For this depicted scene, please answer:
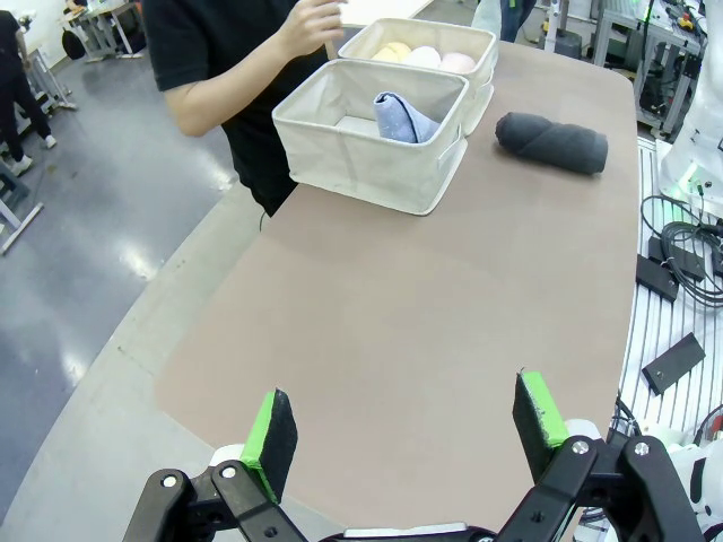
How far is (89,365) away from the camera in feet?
5.145

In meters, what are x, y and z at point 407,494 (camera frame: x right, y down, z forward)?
(0.056, 0.255, 0.426)

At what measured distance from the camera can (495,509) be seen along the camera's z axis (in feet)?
1.316

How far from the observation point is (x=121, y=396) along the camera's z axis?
1.459 m

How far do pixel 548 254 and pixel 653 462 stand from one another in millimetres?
561

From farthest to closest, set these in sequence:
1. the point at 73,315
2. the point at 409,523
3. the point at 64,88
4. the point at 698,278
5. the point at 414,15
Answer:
the point at 64,88 → the point at 73,315 → the point at 414,15 → the point at 698,278 → the point at 409,523

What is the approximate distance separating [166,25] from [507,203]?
0.664 metres

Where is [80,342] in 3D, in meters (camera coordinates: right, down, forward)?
(-1.350, 0.329, 1.645)

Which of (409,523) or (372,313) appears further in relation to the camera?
(372,313)

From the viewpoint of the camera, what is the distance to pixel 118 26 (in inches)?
126.95

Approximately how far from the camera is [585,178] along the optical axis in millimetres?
662

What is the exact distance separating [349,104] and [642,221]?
70.1 cm

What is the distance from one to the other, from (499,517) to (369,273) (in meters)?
0.378

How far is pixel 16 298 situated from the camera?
1867mm

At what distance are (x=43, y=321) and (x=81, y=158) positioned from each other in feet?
4.852

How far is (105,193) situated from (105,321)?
1.022 metres

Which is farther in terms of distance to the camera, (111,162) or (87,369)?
(111,162)

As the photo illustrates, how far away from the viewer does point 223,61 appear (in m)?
0.669

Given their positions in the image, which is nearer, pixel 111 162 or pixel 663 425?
pixel 663 425

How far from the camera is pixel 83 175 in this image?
95.74 inches

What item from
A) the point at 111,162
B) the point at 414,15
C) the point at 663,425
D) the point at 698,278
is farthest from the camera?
the point at 111,162

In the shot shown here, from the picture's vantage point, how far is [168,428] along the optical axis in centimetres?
136.9

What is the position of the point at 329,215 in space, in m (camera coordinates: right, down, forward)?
(-0.049, -0.099, 0.672)
